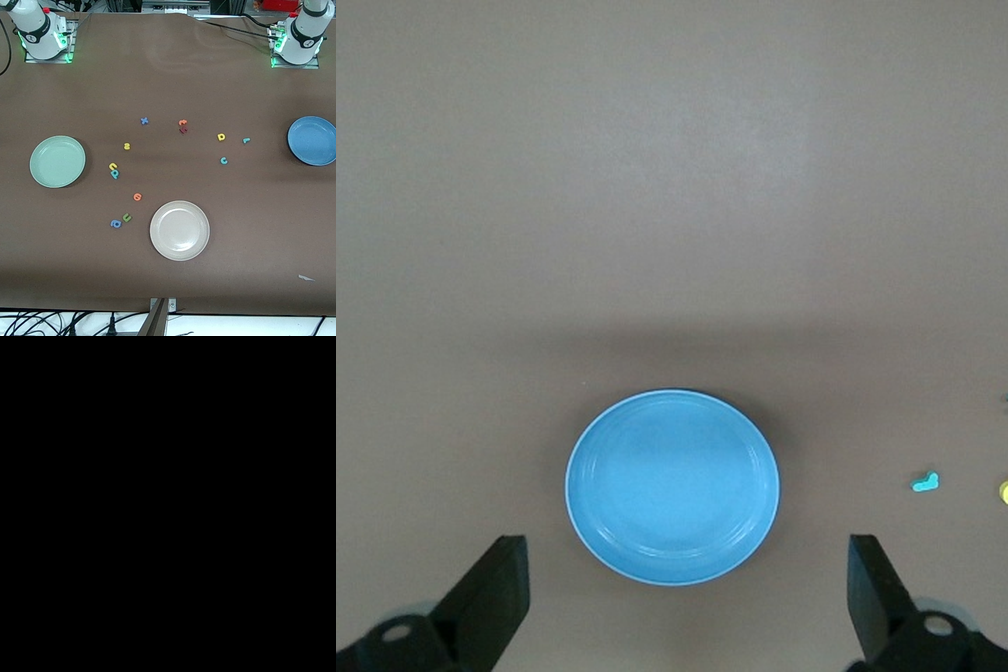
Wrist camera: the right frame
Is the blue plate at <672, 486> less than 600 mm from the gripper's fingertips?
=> yes
